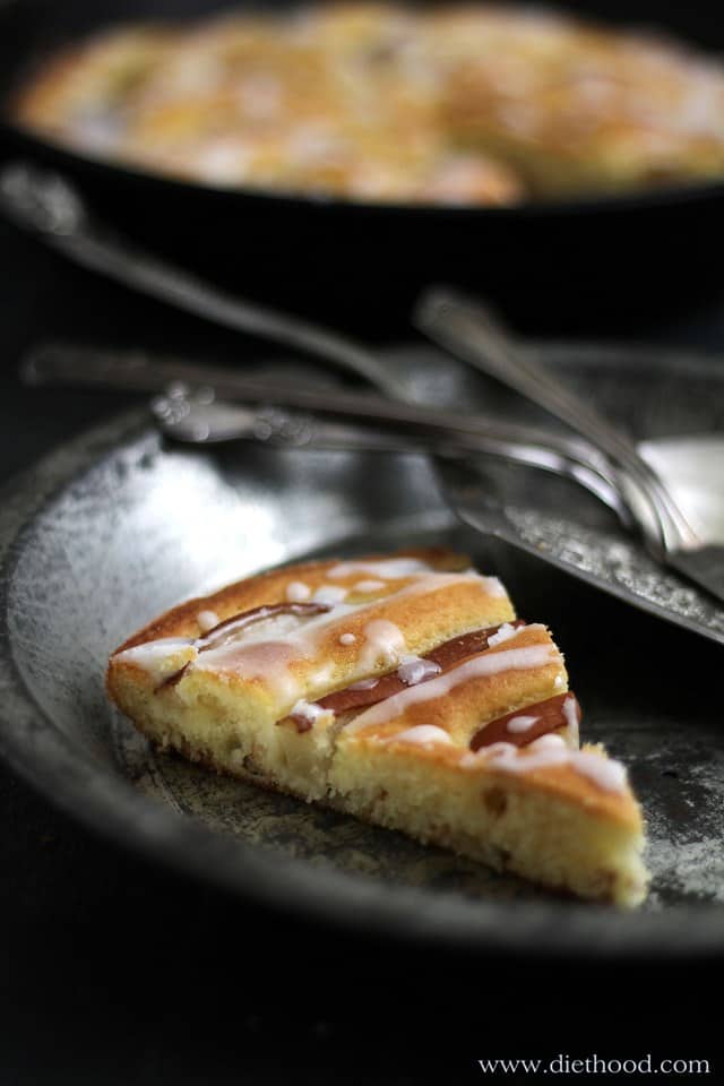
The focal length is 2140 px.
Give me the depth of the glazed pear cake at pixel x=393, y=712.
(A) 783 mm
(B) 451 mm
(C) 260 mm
(B) 451 mm

